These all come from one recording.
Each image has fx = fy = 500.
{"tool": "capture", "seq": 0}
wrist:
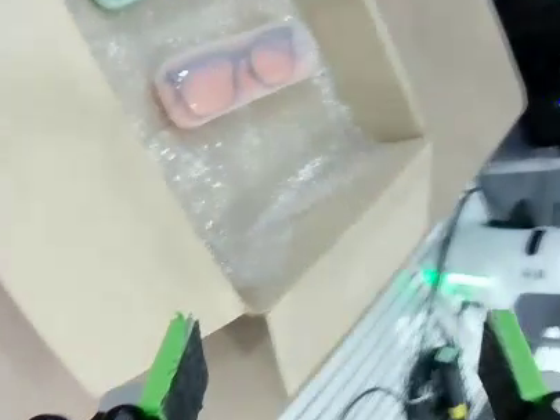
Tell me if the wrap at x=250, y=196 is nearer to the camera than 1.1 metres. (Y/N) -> Y
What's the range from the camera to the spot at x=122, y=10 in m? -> Around 0.376 metres.
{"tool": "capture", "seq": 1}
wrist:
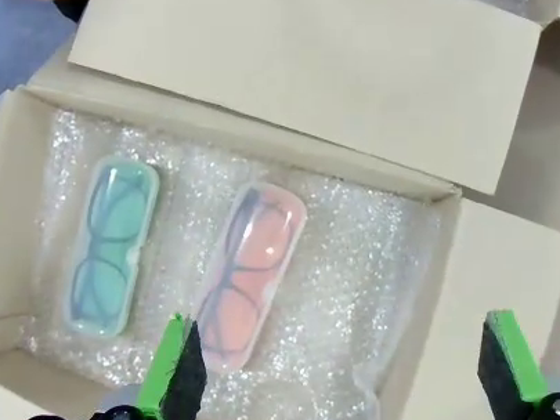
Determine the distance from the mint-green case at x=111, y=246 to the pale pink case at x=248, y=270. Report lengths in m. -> Close to 0.130 metres.
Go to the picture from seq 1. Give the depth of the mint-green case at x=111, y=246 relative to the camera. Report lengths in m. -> About 0.443 metres.
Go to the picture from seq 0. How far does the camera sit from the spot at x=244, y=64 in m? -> That's 0.445 metres.
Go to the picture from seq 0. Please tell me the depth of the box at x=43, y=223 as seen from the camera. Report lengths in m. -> 0.292 metres.
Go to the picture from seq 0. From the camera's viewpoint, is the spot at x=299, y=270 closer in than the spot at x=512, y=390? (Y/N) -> N
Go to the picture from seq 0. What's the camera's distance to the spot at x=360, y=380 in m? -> The depth is 0.765 metres.
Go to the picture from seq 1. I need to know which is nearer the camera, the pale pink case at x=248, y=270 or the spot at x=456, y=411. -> the spot at x=456, y=411
